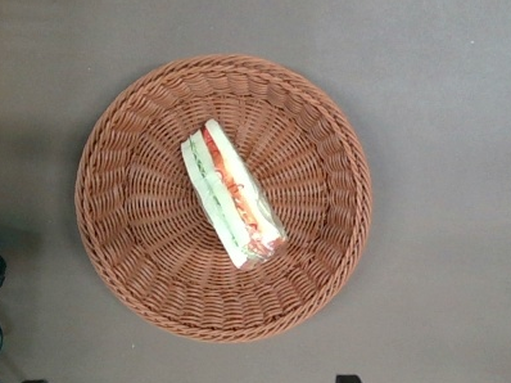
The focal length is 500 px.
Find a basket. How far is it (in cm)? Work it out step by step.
Pixel: (132, 208)
Edges: (75, 199), (371, 199)
Size in the image = 371 - 75 = 296 px
Physical size ≈ 29.5 cm
Depth = focal length × physical size / size in the image = 500 × 29.5 / 296 = 49.8 cm
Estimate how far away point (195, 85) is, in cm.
49.2
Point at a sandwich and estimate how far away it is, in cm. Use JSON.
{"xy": [231, 195], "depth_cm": 45.4}
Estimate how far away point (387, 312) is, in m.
0.586
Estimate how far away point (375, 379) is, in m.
0.604
